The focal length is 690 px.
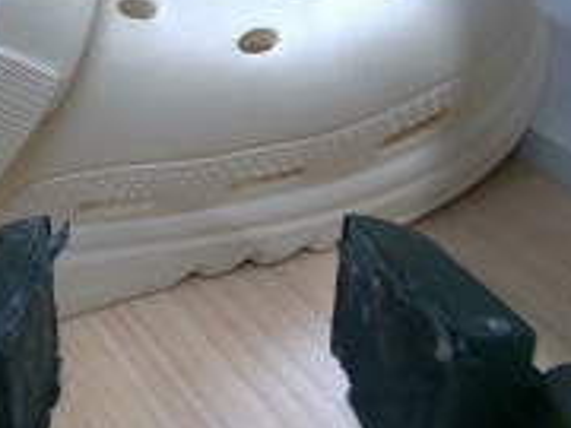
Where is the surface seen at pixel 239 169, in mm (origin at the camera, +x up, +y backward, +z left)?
(11, -166, 12)

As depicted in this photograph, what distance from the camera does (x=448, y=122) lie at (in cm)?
18.0

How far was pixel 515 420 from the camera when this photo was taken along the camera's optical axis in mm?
79

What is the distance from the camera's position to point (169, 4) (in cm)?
15.3

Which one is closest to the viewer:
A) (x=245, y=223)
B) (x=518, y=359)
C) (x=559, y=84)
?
(x=518, y=359)

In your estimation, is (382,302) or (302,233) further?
(302,233)

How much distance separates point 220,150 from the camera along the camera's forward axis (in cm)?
16.0

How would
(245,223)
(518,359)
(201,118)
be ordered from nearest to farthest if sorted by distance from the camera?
(518,359), (201,118), (245,223)

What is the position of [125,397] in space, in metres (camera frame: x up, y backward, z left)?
(-0.047, -0.172, 0.041)

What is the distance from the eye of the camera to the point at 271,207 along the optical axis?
178 millimetres

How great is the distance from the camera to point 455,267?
0.092 meters

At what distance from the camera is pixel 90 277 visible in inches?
6.97

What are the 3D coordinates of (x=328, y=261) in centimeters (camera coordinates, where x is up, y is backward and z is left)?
(-1.3, -19.2, -1.0)

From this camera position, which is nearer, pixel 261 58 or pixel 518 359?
pixel 518 359

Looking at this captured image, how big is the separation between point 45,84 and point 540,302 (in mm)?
128

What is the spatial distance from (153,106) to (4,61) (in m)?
0.035

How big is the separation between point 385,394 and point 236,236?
9.2 cm

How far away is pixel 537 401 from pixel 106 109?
104 mm

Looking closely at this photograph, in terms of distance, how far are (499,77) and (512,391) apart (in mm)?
118

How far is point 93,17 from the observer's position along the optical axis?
140 millimetres

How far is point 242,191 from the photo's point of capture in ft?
0.563

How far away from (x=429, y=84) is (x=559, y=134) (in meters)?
0.053

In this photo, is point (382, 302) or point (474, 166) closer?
point (382, 302)
